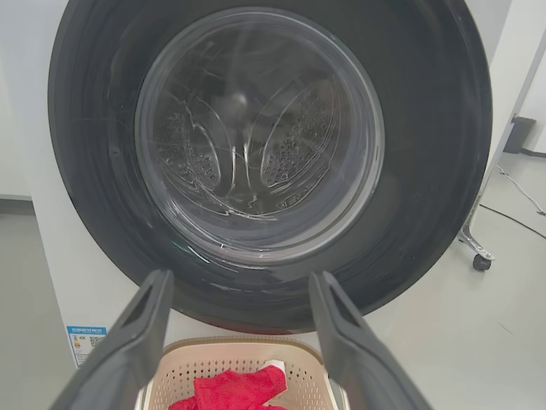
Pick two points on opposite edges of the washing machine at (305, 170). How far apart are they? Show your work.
True size ≈ 52.9 cm
Edges: (27, 170), (484, 170)
Size in pixels = 484 - 27 = 457 px
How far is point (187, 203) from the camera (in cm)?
50.9
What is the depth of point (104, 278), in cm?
53.2
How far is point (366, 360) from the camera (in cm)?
7.1
